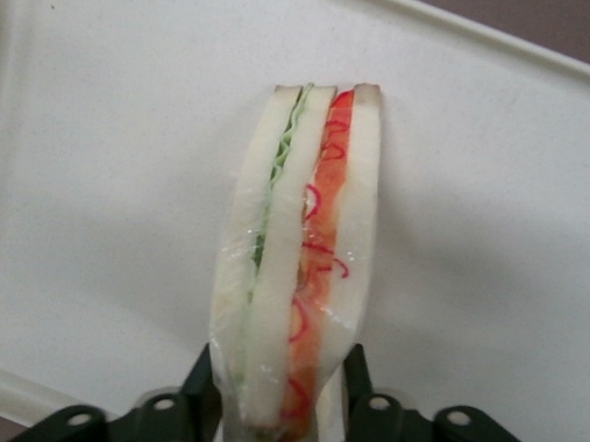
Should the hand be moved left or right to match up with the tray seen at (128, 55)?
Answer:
Left, as far as I can tell.
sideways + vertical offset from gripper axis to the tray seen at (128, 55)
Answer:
Move the gripper 7.4 centimetres to the left and 11.9 centimetres up.
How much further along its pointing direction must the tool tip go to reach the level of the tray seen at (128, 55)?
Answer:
6.1 centimetres from the fingertips.
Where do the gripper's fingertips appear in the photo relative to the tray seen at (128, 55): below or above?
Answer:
In the photo, the gripper's fingertips are below the tray seen at (128, 55).
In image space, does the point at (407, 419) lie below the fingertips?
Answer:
Yes.
